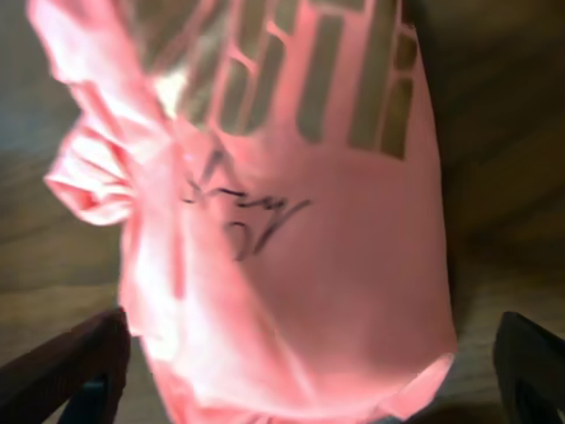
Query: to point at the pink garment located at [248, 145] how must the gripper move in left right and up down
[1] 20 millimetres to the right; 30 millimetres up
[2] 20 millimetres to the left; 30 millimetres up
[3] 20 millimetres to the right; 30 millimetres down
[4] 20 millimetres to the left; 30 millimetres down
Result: 2
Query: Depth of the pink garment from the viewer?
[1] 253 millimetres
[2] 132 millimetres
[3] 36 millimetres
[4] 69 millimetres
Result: 2
